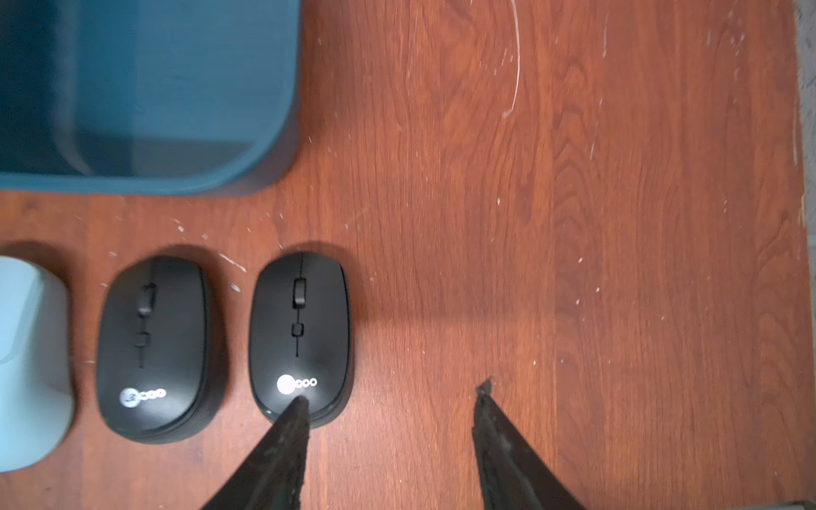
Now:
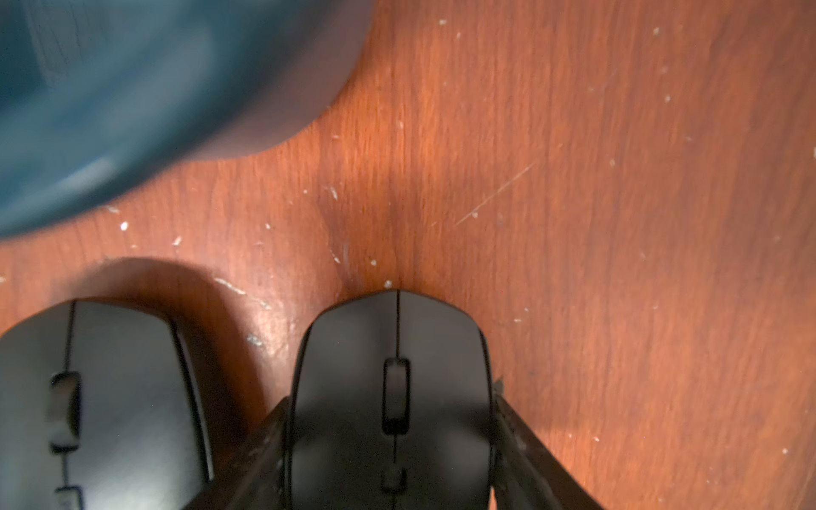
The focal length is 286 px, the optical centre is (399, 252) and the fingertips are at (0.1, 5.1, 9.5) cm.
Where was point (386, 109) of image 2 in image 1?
[305, 181]
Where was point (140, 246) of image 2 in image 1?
[186, 238]
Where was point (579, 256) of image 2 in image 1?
[398, 246]
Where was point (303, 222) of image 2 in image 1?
[266, 229]
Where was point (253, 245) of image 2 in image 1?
[241, 239]
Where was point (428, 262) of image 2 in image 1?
[325, 247]
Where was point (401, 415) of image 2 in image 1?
[301, 301]
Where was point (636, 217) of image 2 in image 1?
[422, 229]
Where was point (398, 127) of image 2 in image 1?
[311, 188]
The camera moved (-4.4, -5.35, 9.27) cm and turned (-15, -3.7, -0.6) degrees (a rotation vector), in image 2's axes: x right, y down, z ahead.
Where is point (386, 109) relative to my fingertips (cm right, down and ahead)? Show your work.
In image 1: (305, 181)
Lens distortion: small
With the camera's turn undone = (305, 181) rotated by (15, 3.7, 0.6) degrees = (317, 95)
Disparity in x = 317 - 386 = -69 px
Pixels from centre = 317 - 399 = -82 px
Depth = (focal length * move right - pixels from centre * move ahead) / disparity = (286 * (-4.4) - (-82) * 9.27) / (-69) = (-1258.4 - (-760.14)) / (-69) = -498.26 / (-69) = 7.2 cm
Right of the camera: about -0.3 cm
Down from the camera: about -3.4 cm
From the fingertips = (right, down, depth) - fingertips = (-0.3, -3.4, 7.2) - (0.1, 5.1, 9.5) = (-0.4, -8.5, -2.3) cm
Would the fingertips close on that exact spot? no
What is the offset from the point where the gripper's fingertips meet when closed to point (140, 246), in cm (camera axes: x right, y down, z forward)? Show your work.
In image 1: (186, 238)
Lens distortion: small
With the camera's turn undone = (186, 238) rotated by (15, 3.7, 0.6) degrees = (205, 160)
Disparity in y = 160 - 246 = -86 px
Pixels from centre = 160 - 252 = -92 px
Depth = (focal length * move down - pixels from centre * move ahead) / disparity = (286 * (-5.35) - (-92) * 9.27) / (-86) = (-1530.1 - (-852.84)) / (-86) = -677.26 / (-86) = 7.9 cm
Right of the camera = (x - centre x) * depth / focal length = (140 - 399) * 7.9 / 286 = -7.2 cm
Down from the camera = (y - centre y) * depth / focal length = (246 - 252) * 7.9 / 286 = -0.2 cm
From the fingertips = (right, down, depth) - fingertips = (-7.2, -0.2, 7.9) - (0.1, 5.1, 9.5) = (-7.3, -5.3, -1.6) cm
Would the fingertips close on that exact spot? no
